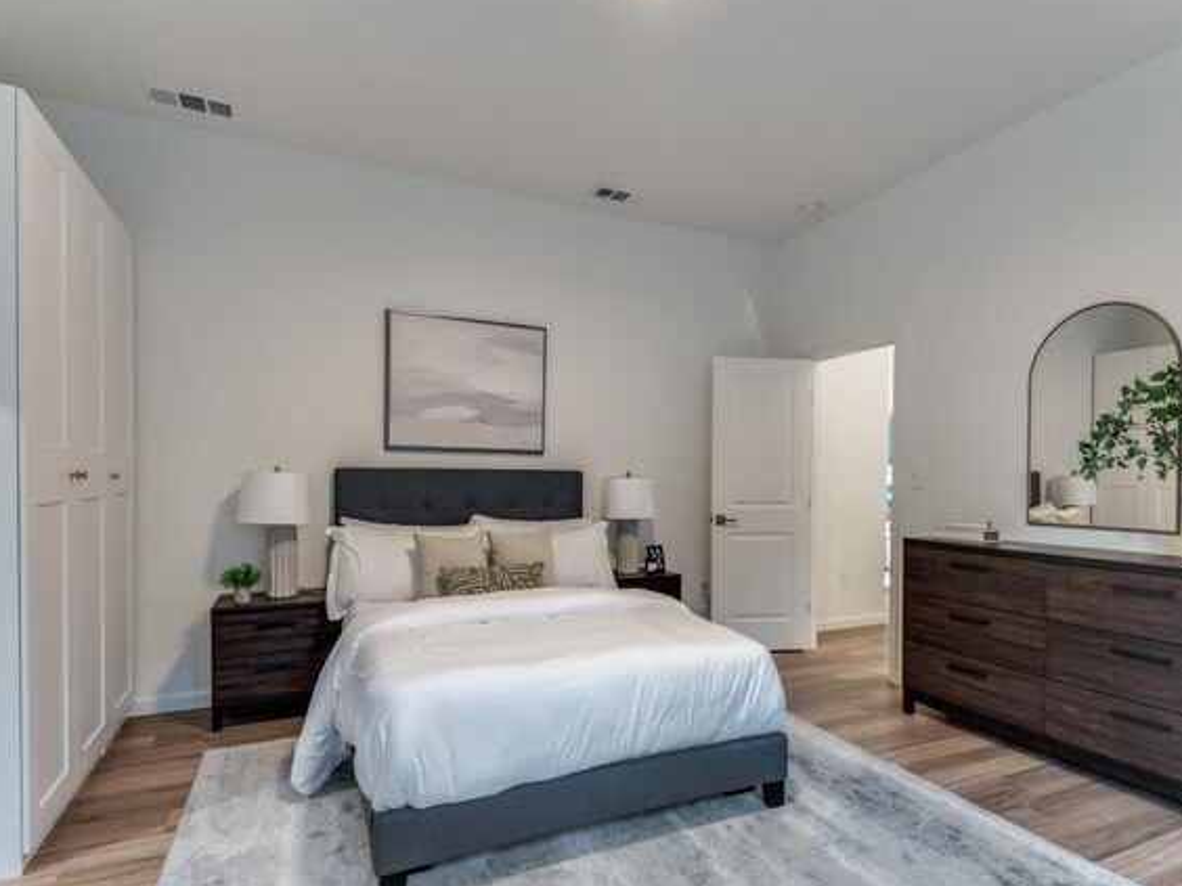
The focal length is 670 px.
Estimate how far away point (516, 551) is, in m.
3.662
